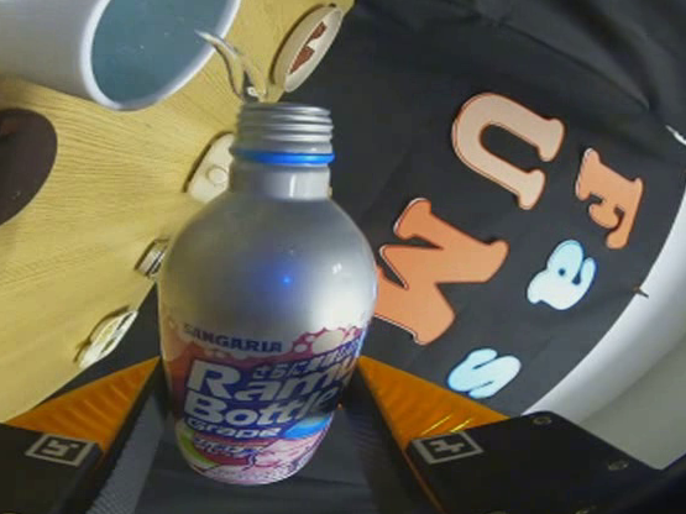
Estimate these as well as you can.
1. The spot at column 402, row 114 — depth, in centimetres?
82.6 cm
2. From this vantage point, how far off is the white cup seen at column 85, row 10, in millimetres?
64 mm
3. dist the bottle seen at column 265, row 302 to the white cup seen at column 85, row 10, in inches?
3.9 in
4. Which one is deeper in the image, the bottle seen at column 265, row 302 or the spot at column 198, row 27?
the spot at column 198, row 27
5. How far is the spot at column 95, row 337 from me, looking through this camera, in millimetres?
425 mm
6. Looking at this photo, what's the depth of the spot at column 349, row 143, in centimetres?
82.7 cm
